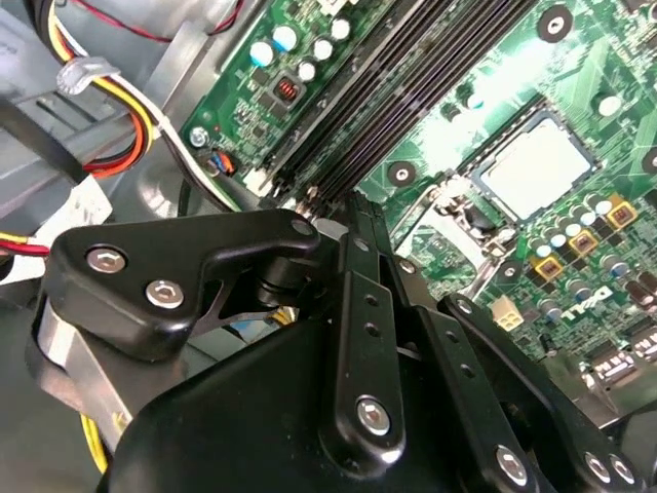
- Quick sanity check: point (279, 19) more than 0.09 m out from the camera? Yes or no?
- yes
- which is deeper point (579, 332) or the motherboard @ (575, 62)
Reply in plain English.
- Point (579, 332) is more distant.
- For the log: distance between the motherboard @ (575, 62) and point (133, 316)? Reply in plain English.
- Just about 0.169 m.
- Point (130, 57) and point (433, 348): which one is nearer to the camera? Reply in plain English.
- Point (433, 348), I think.
